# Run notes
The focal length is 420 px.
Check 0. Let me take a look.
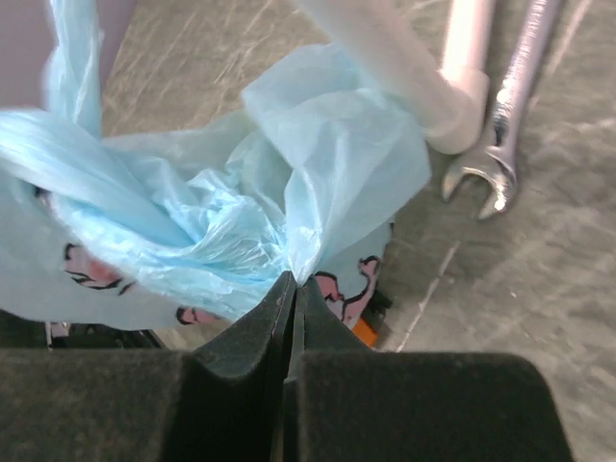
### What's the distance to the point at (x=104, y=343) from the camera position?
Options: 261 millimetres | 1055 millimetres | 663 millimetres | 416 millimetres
416 millimetres

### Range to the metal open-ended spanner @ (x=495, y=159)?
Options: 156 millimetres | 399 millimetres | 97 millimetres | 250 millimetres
250 millimetres

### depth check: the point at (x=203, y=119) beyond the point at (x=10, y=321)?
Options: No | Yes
Yes

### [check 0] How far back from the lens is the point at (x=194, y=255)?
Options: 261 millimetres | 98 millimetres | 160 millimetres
160 millimetres

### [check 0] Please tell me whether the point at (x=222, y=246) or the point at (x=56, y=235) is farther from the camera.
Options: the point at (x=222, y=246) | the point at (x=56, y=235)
the point at (x=56, y=235)

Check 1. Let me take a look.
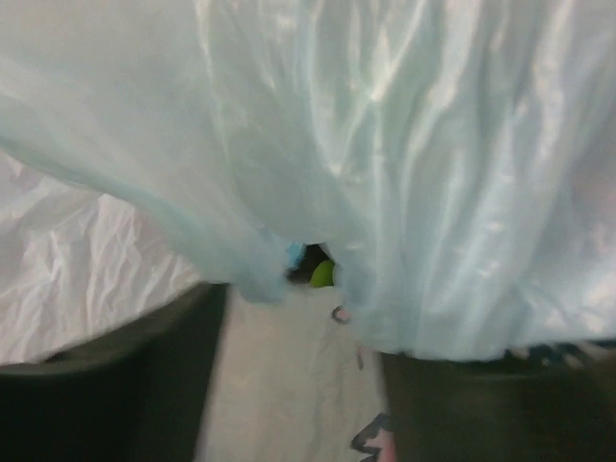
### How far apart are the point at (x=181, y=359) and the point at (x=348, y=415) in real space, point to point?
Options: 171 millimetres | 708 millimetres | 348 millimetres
171 millimetres

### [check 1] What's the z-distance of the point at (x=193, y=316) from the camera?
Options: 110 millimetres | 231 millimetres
110 millimetres

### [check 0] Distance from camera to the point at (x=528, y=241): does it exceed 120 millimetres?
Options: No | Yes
Yes

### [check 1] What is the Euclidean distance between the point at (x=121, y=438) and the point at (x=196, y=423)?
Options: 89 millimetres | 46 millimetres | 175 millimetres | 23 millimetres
46 millimetres

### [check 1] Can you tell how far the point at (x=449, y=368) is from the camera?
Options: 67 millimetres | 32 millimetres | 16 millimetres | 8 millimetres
67 millimetres

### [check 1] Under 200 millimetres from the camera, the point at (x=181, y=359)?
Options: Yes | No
Yes

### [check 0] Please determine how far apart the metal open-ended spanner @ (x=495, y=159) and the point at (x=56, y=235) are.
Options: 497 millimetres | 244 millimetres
244 millimetres

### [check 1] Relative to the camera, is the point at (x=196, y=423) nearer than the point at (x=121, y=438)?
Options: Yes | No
No

